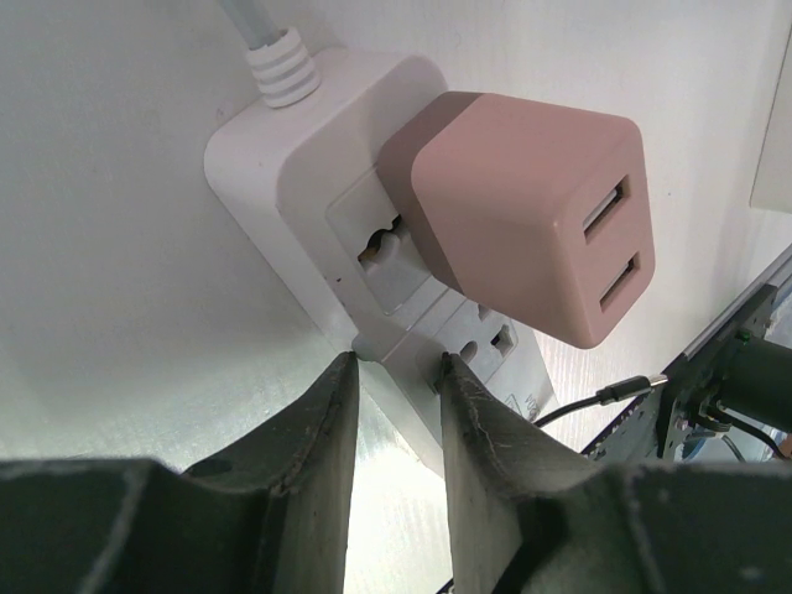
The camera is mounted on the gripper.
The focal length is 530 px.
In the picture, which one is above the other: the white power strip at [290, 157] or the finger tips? The white power strip at [290, 157].
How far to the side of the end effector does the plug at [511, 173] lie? Right: 1.9 cm.
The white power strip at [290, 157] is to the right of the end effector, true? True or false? False.
